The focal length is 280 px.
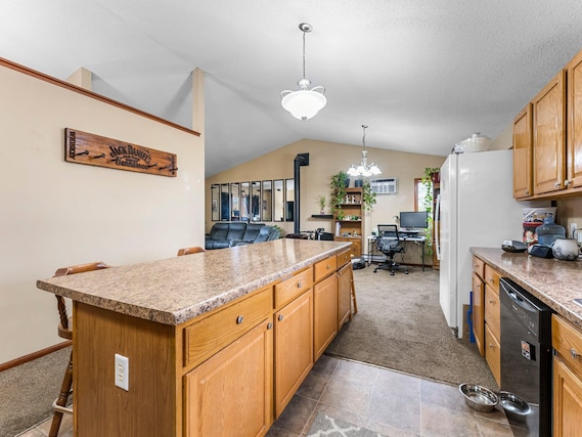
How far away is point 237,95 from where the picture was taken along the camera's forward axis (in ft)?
14.8

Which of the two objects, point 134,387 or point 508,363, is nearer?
point 134,387

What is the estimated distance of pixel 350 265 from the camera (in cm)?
294

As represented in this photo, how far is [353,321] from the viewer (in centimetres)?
307

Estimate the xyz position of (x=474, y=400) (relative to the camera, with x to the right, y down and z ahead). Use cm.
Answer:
(112, 112, 173)

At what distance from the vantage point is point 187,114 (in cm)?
485

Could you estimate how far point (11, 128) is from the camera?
2216 mm

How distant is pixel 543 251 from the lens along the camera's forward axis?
2.02 m

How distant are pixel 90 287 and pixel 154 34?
9.86ft

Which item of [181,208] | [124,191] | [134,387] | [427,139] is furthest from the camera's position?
[427,139]

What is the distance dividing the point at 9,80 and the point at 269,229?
5.02 metres

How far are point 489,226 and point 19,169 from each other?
4029 millimetres

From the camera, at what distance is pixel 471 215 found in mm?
2601

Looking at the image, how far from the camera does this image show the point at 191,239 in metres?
3.91

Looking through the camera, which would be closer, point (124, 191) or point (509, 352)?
point (509, 352)

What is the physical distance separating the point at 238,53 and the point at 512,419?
12.1ft

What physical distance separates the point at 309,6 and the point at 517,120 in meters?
2.00

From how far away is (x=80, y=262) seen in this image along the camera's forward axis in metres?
2.65

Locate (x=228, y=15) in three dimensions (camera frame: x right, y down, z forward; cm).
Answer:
(-54, -175, 244)

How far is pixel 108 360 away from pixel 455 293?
110 inches

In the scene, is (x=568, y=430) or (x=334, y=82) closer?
(x=568, y=430)

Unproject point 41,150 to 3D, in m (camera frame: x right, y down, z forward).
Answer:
(-2.10, -0.57, 2.38)

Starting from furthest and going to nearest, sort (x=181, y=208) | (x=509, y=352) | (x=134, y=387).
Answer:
(x=181, y=208) > (x=509, y=352) > (x=134, y=387)
